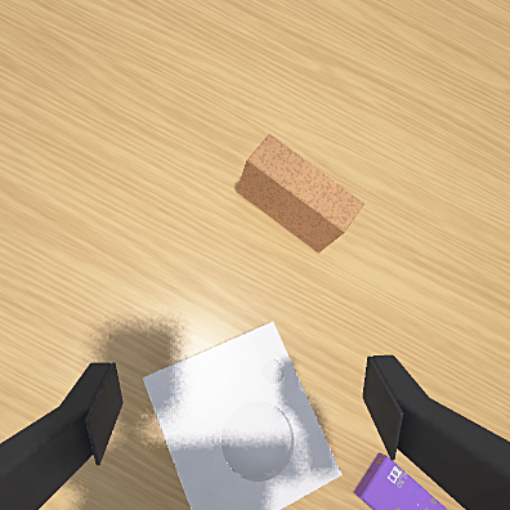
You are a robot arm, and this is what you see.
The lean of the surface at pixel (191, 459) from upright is 90°.
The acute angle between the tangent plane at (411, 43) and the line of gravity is 90°.
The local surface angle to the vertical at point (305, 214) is 0°.
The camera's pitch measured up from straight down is 21°.
